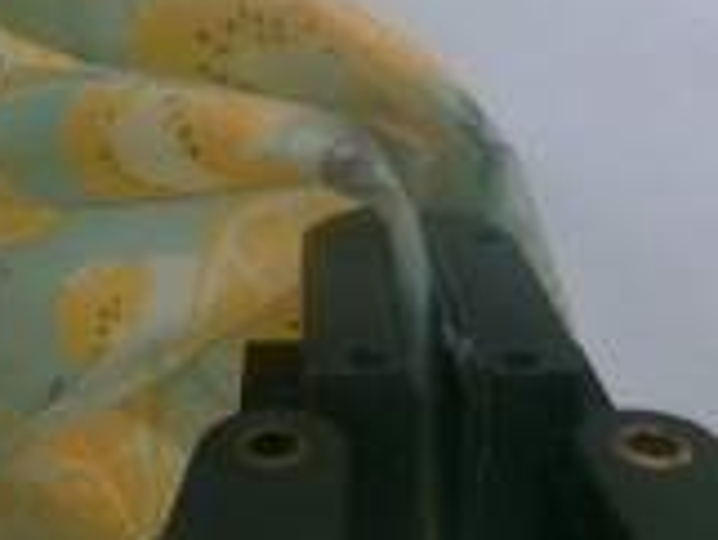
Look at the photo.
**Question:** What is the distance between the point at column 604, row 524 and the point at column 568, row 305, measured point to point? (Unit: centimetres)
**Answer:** About 17.4 centimetres, straight-line.

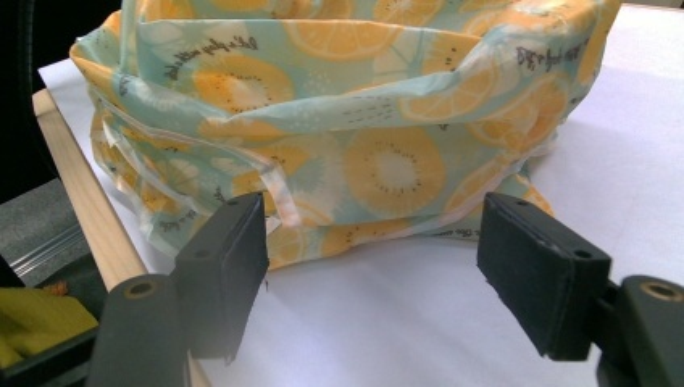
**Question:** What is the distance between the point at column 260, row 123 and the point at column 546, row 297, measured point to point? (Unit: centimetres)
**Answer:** About 10.6 centimetres, straight-line.

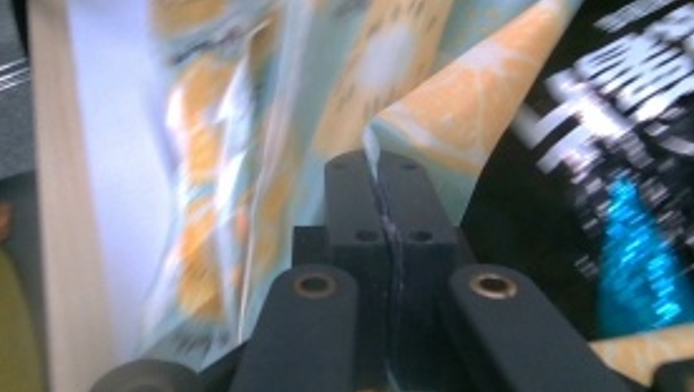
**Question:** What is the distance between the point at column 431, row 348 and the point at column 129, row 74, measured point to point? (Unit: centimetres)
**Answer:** About 22.5 centimetres, straight-line.

